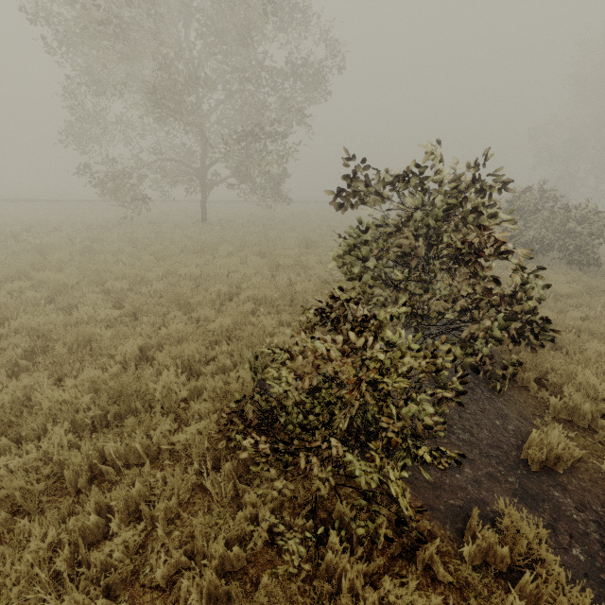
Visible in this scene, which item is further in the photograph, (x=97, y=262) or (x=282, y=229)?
(x=282, y=229)

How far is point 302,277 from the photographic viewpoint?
9930 millimetres

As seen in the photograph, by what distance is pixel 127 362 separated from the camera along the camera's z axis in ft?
17.1

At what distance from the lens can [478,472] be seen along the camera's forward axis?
377 cm

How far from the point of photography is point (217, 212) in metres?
25.8

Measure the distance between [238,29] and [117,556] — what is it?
775 inches

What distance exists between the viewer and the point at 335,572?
259 cm

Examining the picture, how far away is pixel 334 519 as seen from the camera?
3.07 meters

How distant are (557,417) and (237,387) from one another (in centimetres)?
495

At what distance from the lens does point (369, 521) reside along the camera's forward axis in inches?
104

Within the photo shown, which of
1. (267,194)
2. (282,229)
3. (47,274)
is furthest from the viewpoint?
(267,194)

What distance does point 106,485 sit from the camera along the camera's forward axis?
331 cm

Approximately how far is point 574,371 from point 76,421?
7550 mm

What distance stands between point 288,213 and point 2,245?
21052 millimetres

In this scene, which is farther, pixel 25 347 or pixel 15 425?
pixel 25 347

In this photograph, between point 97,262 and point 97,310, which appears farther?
point 97,262

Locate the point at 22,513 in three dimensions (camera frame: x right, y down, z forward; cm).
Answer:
(-284, 214, 306)

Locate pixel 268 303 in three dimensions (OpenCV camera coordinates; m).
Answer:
(-0.86, 0.04, 7.77)

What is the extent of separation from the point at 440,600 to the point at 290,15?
64.4ft

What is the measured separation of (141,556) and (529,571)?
11.4 feet

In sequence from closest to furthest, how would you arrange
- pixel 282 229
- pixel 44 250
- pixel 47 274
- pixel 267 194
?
pixel 47 274 < pixel 44 250 < pixel 282 229 < pixel 267 194

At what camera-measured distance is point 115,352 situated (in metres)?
5.16
